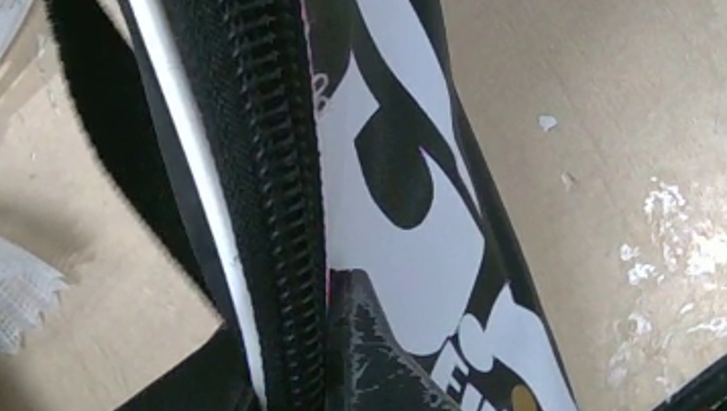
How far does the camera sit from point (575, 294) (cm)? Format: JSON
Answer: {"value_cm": 29.9}
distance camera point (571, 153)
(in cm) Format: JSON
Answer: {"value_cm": 29.0}
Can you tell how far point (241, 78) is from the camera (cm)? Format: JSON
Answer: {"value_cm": 8.8}
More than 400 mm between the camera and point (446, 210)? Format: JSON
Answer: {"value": false}
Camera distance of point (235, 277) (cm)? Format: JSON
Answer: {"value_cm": 9.8}
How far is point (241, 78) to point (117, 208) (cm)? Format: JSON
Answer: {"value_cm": 25.1}
